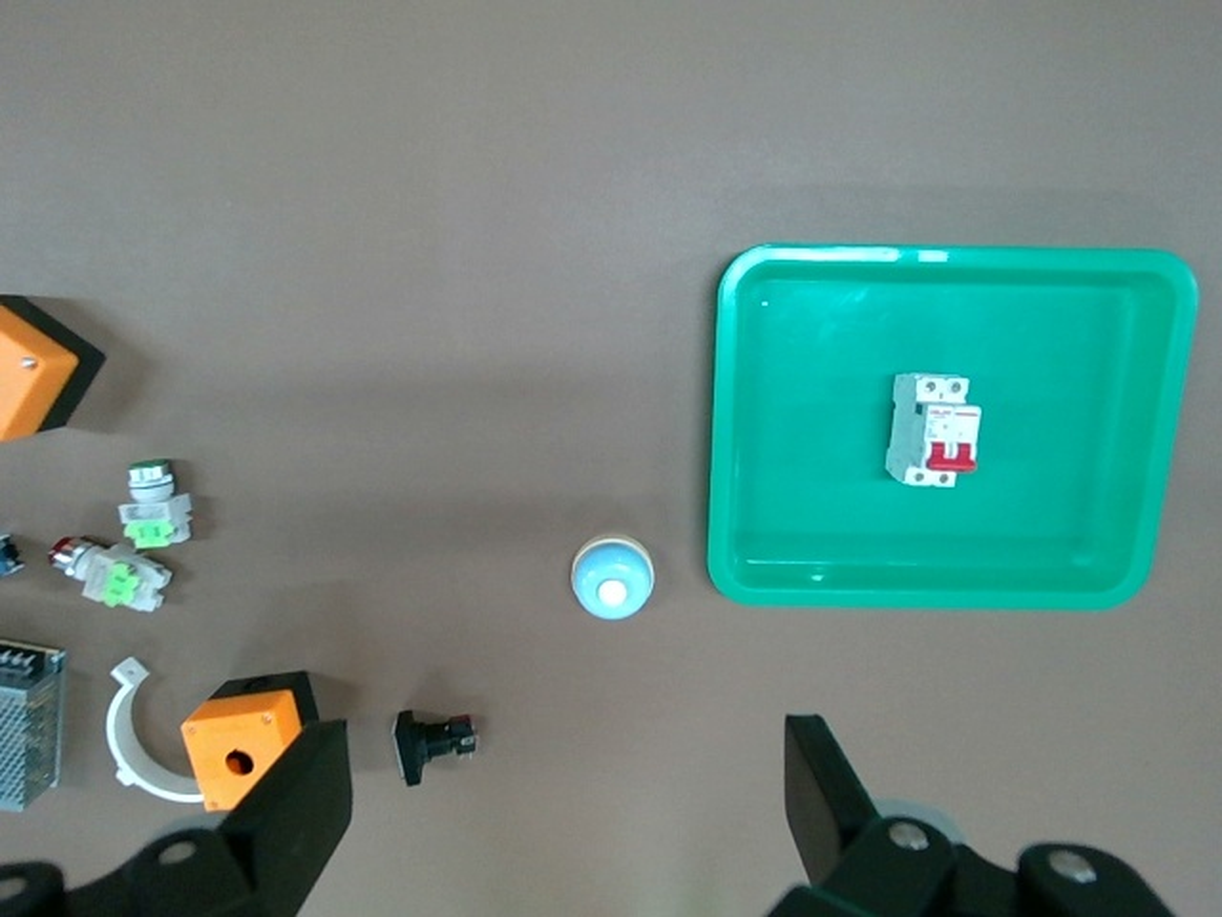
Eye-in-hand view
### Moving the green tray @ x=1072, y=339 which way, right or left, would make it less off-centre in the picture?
Left

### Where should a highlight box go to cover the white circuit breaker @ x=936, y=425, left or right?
Right

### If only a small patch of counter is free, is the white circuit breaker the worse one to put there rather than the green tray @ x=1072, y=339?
No

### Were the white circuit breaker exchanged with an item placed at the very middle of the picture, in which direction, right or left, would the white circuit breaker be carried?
Left

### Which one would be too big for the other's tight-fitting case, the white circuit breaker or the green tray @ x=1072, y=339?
The green tray

